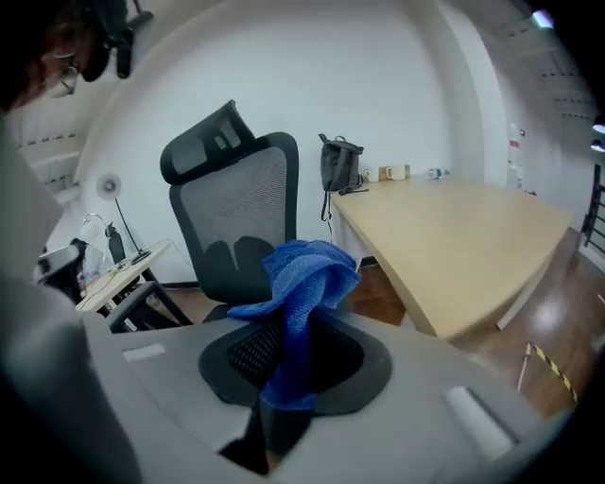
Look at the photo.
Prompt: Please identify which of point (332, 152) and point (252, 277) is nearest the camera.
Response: Point (252, 277)

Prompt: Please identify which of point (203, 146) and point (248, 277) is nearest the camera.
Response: Point (203, 146)

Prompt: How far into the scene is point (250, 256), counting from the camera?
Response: ~39.5 cm

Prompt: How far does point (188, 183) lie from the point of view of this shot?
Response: ~32.9 cm

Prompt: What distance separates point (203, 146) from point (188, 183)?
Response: ~12.4 cm

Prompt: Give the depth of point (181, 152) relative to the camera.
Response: ~28.0 cm

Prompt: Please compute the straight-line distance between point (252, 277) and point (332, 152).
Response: ~66.5 cm

